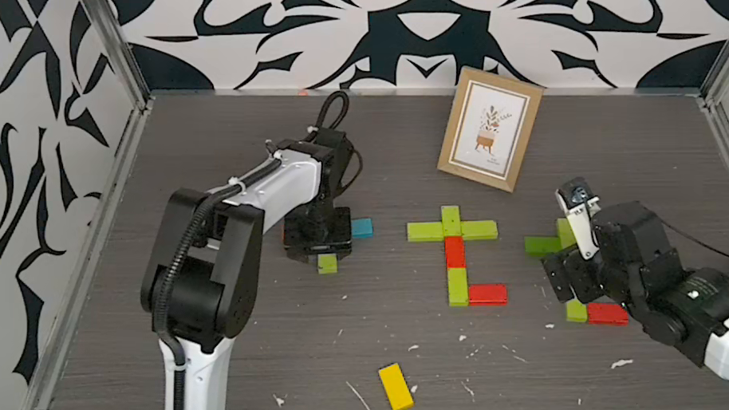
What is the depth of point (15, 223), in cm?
88.9
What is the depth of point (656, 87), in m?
1.274
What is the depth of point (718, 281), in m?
0.578
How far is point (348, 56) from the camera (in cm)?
120.4
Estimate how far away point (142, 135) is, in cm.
119.3
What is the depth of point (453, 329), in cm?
92.2
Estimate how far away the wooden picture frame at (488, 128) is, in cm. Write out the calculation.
Actual size ≈ 19.5 cm
Edge pixels: (472, 180), (504, 75)
Apparent size = √((504 - 472)² + (180 - 75)²) = 110 px
Focal length ≈ 600 px
Depth = focal length × actual size / apparent size = 600 × 19.5 / 110 = 106.4 cm
